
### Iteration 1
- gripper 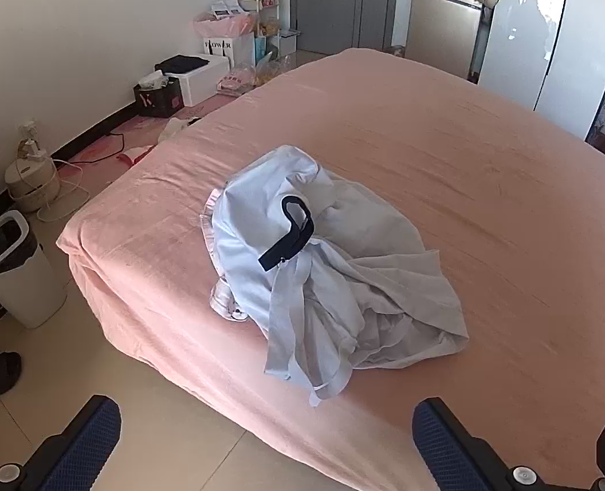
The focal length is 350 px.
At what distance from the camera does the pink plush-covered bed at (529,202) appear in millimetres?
736 millimeters.
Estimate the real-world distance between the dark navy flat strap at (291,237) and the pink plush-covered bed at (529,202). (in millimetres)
656 millimeters.
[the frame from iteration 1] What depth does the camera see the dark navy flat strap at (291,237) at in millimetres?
396 millimeters.

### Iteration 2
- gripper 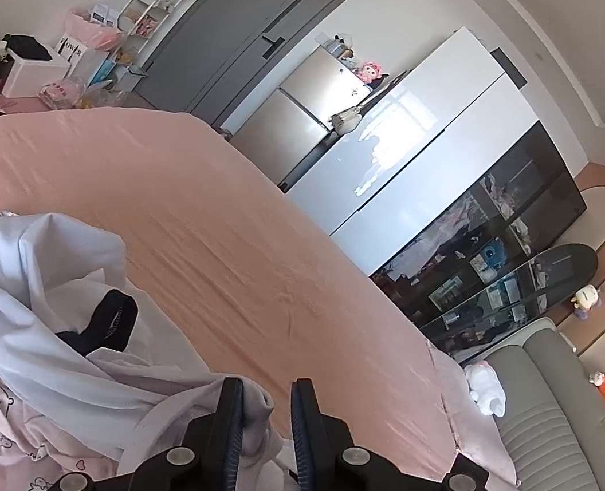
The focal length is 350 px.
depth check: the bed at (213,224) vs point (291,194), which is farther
Point (291,194).
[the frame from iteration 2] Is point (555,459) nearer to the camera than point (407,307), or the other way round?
Point (555,459).
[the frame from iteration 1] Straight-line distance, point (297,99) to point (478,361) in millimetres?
793 millimeters.

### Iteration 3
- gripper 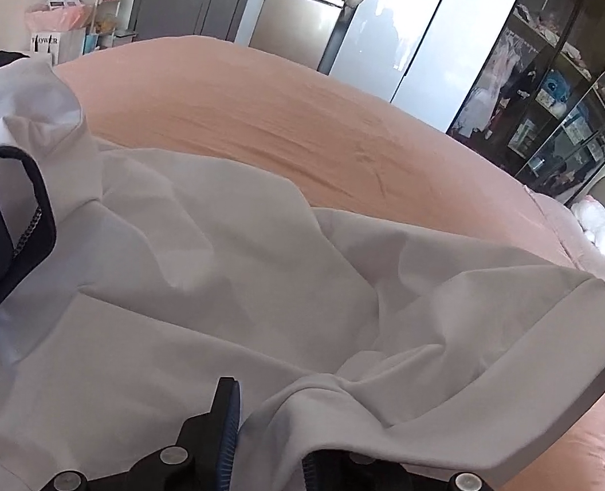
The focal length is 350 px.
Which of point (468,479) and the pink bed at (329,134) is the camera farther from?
The pink bed at (329,134).
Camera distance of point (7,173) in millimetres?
103 millimeters.
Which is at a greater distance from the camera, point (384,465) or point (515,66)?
Point (515,66).
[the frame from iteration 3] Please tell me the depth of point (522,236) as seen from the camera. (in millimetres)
775 millimeters.
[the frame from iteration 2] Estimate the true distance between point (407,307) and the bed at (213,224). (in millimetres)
2014 millimeters.

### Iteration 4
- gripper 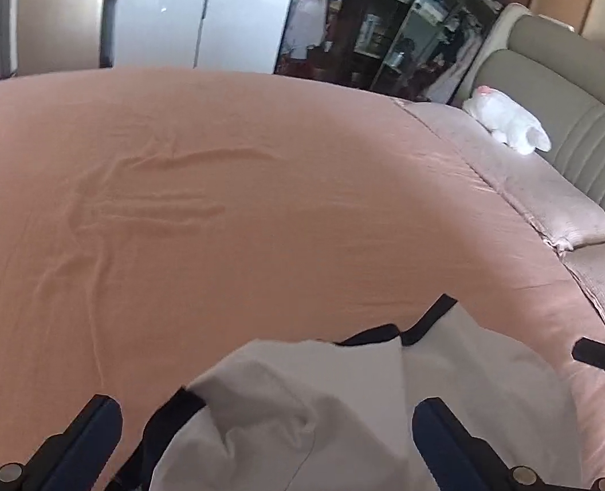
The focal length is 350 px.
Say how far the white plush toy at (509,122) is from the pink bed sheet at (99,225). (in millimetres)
1110 millimeters.
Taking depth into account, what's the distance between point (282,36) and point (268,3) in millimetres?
189 millimeters.
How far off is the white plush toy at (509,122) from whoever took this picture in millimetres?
944 millimeters.

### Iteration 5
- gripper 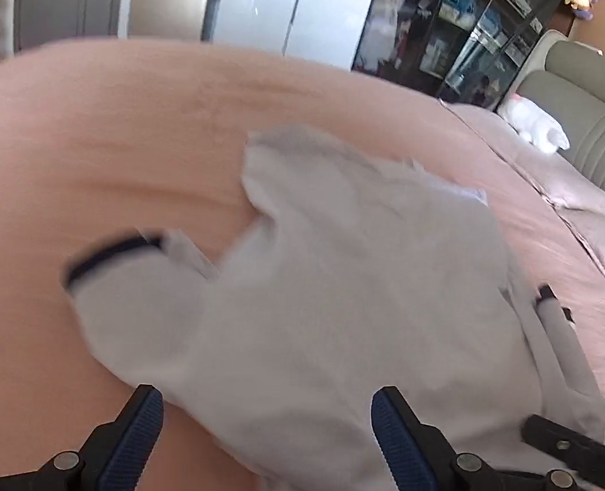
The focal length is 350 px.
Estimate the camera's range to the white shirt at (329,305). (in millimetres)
233 millimeters.
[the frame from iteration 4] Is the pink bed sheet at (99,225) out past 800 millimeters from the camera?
No.
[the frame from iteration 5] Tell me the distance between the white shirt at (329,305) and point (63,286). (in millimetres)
183 millimeters.

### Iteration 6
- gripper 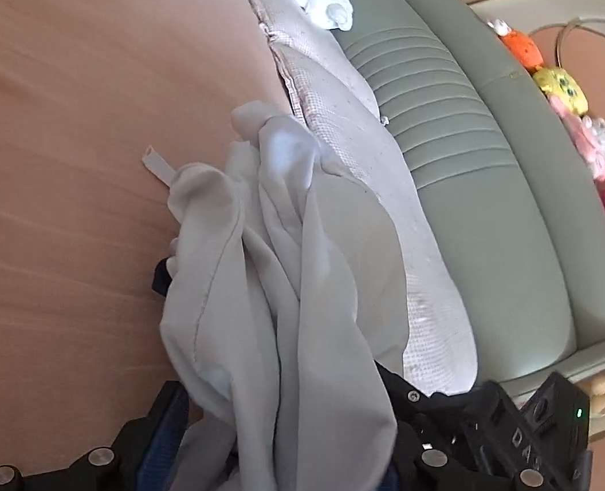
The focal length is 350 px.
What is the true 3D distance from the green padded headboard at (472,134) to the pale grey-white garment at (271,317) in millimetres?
883 millimeters.
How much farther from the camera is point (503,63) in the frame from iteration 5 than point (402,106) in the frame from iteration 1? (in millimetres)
856 millimeters.
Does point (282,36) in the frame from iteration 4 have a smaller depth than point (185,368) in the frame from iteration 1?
No.
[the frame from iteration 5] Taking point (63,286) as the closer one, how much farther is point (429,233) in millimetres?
162 millimeters.
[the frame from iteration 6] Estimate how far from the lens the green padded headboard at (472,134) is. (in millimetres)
807 millimeters.
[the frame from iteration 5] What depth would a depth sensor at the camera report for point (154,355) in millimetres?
174 millimeters.
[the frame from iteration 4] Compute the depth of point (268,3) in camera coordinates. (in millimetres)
1401 millimeters.
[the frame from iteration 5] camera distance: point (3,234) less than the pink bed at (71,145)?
Yes.
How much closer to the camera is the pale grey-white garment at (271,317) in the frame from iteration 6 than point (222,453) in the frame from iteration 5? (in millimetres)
43 millimeters.
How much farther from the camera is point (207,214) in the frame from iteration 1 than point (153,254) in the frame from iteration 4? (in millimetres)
272 millimeters.
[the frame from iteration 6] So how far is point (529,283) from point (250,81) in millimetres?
701 millimeters.
